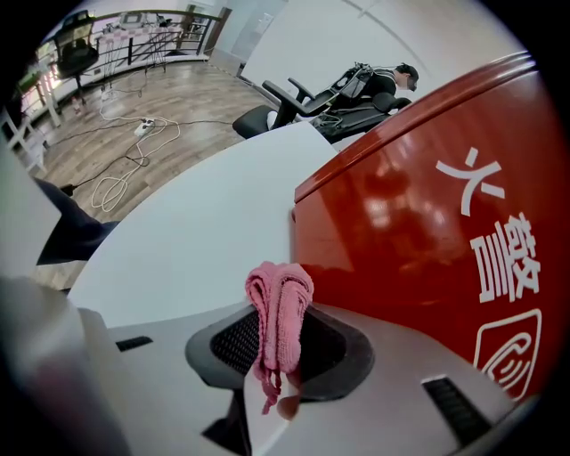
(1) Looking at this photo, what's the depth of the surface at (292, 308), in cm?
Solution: roughly 7.8 centimetres
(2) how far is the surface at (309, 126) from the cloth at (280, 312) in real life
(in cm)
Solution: roughly 45.2 centimetres
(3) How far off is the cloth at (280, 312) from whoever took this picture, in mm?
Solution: roughly 77 millimetres
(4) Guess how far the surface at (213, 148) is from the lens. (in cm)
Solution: roughly 99.5 centimetres
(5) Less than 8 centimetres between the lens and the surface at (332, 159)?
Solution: no
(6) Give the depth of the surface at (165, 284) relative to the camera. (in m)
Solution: roughly 0.085 metres
